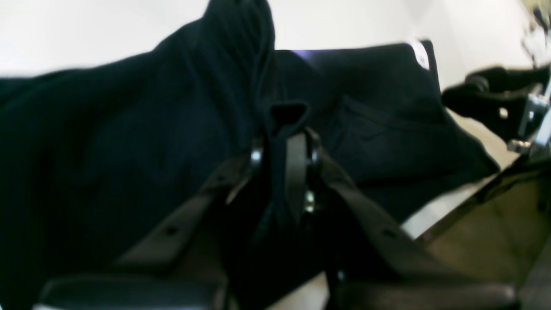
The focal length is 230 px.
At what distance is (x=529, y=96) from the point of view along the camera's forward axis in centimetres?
20.6

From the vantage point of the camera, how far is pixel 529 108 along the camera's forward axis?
0.208m

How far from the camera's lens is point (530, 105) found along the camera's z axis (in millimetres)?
207

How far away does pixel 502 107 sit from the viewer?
0.231 m

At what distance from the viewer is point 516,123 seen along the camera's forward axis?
22.1 centimetres

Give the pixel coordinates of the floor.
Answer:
[495,233]

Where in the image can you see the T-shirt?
[130,142]
